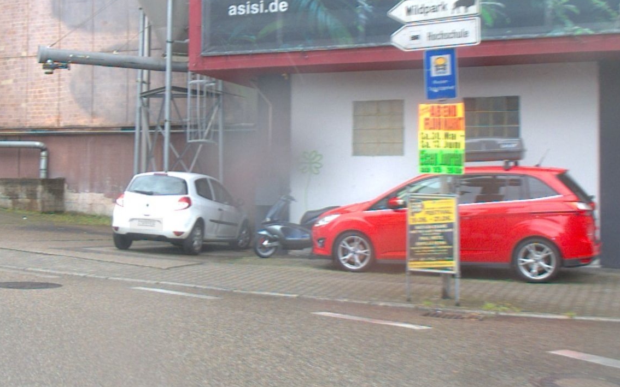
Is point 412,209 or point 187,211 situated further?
point 187,211

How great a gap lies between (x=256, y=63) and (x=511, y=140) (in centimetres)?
479

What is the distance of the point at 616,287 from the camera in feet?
41.3

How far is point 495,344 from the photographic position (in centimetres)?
780

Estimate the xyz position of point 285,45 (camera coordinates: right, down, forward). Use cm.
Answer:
(-45, -255, 1583)

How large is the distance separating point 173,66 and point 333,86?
7709mm

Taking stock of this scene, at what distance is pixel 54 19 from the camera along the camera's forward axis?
27.6m

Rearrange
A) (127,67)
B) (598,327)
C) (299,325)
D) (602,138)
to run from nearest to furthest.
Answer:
(299,325), (598,327), (602,138), (127,67)

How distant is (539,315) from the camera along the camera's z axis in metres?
10.3

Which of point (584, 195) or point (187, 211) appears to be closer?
point (584, 195)

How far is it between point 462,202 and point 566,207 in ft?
4.84

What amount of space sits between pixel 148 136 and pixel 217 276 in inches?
486

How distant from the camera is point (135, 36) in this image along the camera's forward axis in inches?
1049

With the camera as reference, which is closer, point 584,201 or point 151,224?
point 584,201

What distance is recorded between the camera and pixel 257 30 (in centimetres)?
1603

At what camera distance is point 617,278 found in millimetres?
13543

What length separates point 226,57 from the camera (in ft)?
53.3

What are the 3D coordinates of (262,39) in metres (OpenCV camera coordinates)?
(-0.86, -2.68, 15.94)

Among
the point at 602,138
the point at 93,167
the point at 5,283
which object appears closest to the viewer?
the point at 5,283

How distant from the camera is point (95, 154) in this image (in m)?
26.9

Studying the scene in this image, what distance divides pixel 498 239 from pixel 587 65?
351 centimetres

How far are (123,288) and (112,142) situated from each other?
16135 mm

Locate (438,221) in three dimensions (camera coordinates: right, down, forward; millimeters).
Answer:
(1576, 331, 11106)
